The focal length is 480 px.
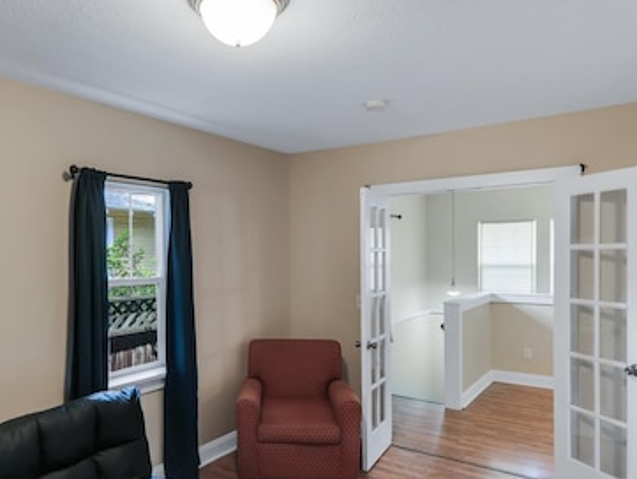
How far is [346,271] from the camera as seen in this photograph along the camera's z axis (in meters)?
4.27

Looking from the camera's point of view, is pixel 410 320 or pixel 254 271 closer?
pixel 254 271

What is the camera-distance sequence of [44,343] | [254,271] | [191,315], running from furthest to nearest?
[254,271], [191,315], [44,343]

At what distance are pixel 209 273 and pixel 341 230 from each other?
4.24 ft

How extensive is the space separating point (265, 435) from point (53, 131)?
91.3 inches

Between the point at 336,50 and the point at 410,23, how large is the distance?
1.16 ft

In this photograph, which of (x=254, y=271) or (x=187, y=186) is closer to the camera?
(x=187, y=186)

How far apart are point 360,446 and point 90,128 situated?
9.38ft

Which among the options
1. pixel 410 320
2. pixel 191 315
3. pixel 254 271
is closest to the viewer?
pixel 191 315

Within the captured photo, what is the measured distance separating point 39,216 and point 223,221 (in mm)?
1506

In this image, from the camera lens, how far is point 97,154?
2.80 meters

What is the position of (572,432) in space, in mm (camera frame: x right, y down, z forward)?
(1608, 1256, 3350)

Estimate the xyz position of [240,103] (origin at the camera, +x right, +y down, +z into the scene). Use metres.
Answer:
(-0.49, -0.83, 2.96)

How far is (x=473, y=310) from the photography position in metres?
5.63

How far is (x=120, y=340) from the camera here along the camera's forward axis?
9.97 ft

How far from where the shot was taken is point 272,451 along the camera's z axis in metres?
3.19

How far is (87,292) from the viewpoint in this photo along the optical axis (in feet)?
8.38

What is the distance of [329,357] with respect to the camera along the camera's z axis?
390 centimetres

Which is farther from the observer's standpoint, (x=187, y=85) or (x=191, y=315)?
(x=191, y=315)

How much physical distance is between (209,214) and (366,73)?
1.64m

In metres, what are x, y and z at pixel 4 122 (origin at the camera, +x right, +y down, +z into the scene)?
(-1.64, -0.61, 2.32)

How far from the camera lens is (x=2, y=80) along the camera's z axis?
233 centimetres

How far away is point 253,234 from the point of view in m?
4.07
